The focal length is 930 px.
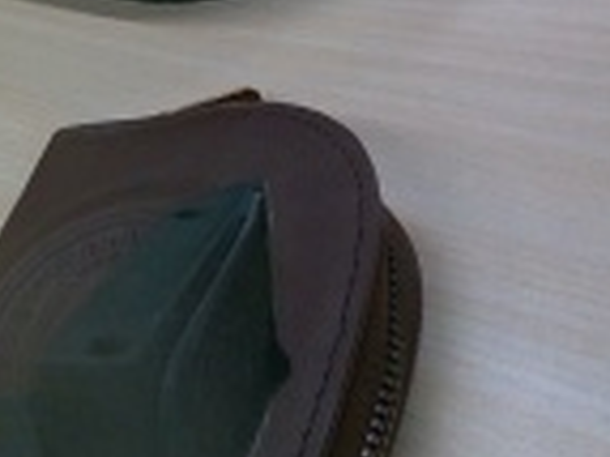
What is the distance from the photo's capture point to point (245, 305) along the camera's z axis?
9.3cm

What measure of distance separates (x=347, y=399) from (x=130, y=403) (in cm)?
7.8

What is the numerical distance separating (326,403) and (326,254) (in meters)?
0.026

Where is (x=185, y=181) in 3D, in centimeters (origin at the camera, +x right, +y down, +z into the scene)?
(-2.2, -0.9, 18.1)

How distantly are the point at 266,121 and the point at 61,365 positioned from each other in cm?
11.5

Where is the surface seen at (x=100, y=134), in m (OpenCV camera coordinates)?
(-0.041, -0.020, 0.200)

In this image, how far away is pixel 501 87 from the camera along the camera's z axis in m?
0.196

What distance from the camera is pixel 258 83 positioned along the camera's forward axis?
226 millimetres

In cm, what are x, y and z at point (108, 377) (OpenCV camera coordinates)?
(-1.4, 1.1, 7.1)

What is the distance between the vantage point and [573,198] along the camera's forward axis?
0.174 meters

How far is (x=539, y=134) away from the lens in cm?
18.5

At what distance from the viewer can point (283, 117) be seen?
18.0 centimetres

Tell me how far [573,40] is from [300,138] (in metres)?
0.066

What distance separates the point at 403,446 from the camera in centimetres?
16.3

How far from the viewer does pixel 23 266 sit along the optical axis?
185 millimetres

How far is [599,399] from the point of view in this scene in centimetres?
15.2
